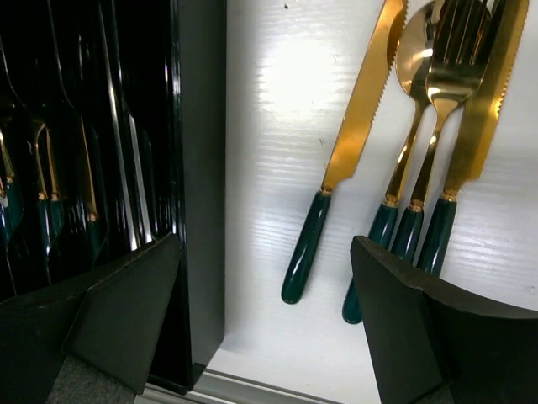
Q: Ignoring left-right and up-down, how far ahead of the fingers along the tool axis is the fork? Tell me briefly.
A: Estimated 65 mm.
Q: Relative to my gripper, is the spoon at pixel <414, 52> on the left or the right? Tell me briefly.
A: Right.
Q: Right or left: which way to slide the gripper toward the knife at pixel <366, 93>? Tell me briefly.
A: My answer: right.
